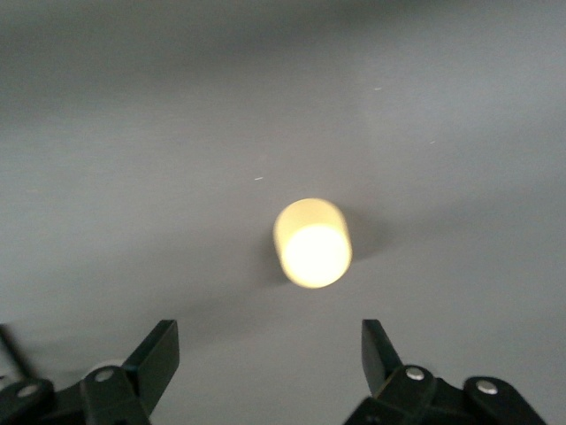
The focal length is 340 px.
Measured across, the yellow cup comes to 0.067 m.
From the lens, the yellow cup is about 0.290 m away.
